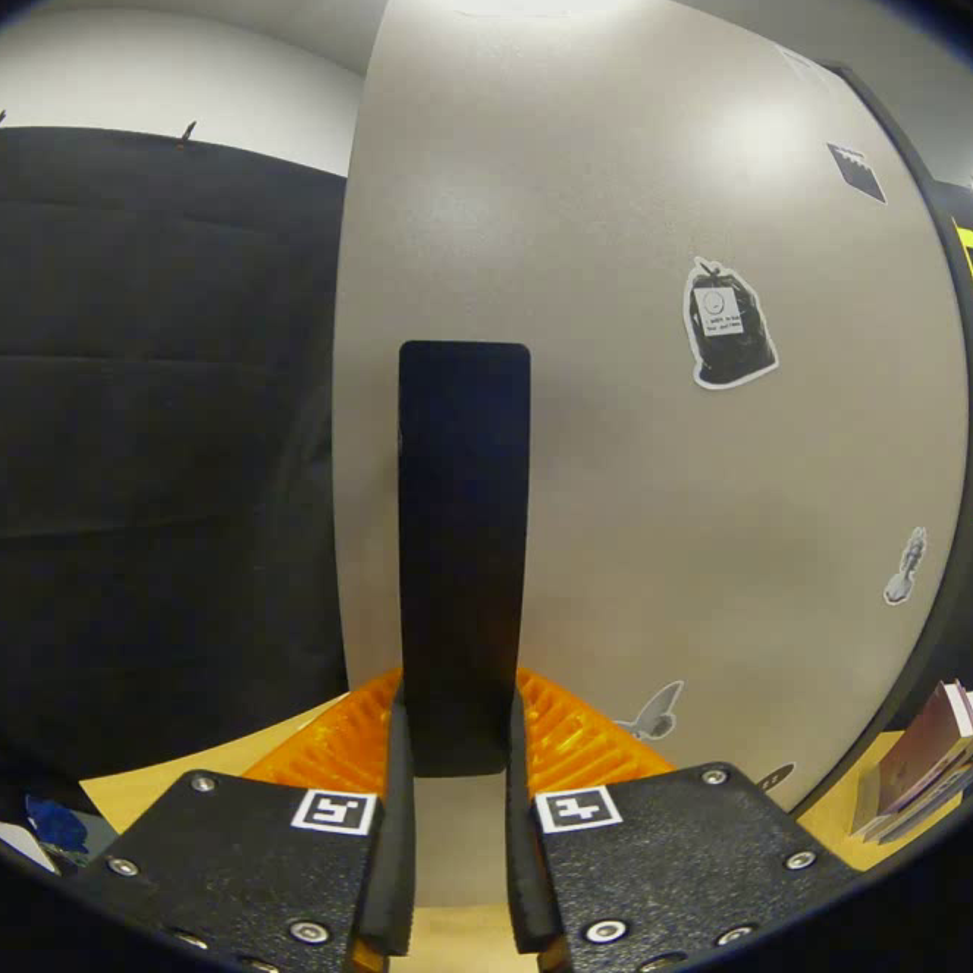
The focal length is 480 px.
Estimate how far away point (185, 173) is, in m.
0.817
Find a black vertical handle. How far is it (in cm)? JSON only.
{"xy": [463, 446], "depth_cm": 11.8}
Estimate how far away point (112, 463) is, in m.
0.793
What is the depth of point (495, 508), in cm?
12.0
